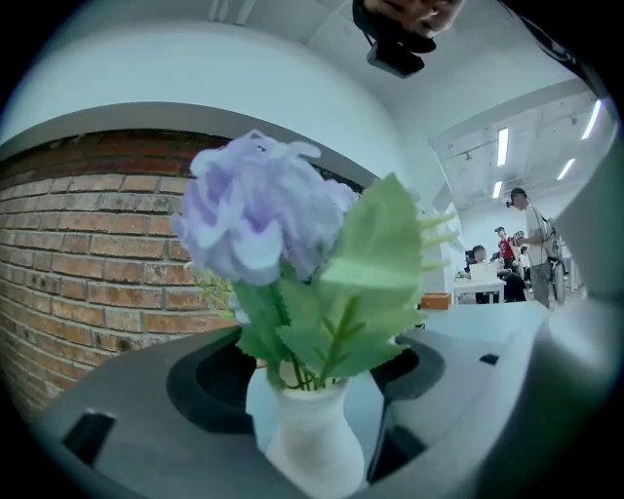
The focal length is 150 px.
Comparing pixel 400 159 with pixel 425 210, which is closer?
pixel 400 159

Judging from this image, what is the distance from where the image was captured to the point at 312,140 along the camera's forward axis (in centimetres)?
40.1

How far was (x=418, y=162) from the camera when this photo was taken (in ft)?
3.220

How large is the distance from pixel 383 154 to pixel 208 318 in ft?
3.434

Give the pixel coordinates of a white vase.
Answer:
(315,443)

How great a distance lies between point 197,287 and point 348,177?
66.7 centimetres

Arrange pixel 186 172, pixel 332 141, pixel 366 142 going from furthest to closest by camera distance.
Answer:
pixel 366 142 → pixel 332 141 → pixel 186 172

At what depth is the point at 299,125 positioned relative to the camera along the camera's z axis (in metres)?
0.379

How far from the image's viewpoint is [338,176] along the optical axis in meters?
0.596

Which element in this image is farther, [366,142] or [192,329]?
[366,142]

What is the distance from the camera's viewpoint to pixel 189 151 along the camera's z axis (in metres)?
0.316

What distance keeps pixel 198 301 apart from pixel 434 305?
1149mm

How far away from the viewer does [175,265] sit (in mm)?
279

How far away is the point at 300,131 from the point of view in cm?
37.8

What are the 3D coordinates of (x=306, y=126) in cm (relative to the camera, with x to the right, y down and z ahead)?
(-1.7, -40.8, 39.5)

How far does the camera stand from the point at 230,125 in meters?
0.301

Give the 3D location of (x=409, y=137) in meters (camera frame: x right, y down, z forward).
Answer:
(0.922, -1.058, 1.017)

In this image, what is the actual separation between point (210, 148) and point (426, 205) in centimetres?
137.6
